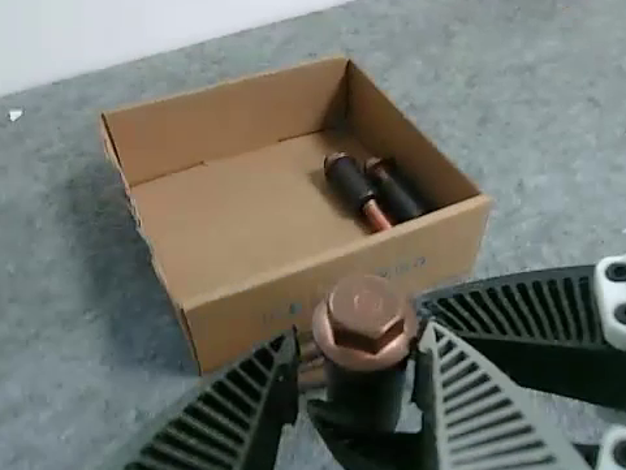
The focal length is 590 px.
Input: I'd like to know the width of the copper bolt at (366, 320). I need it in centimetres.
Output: About 1.9 cm, judging by the image.
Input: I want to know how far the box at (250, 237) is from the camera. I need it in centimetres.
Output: The camera is 31.3 cm from the box at (250, 237).
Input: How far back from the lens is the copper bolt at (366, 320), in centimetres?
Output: I'd estimate 11.1 cm.
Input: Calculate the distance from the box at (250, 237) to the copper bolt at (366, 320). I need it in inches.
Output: Estimated: 8.3 in.
